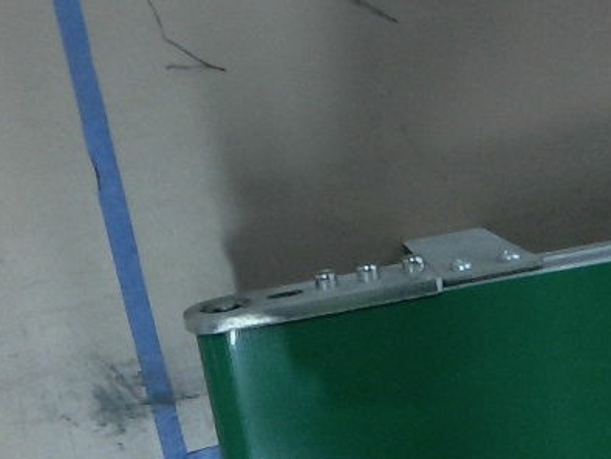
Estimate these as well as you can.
1. Camera distance of the surface at (133,183) (cm)? Roughly is fine. Reply in plain English.
The camera sees the surface at (133,183) at a depth of 29 centimeters.
2. Between the surface at (85,269) and the surface at (293,387), what's the distance (cm)? Roughly is fine. Reply in plain English.
The real-world distance between the surface at (85,269) and the surface at (293,387) is approximately 11 centimeters.
3. Locate the belt and estimate the distance from the camera (cm).
(546,430), 23 centimeters
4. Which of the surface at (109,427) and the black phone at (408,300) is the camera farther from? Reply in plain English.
I don't see a black phone.
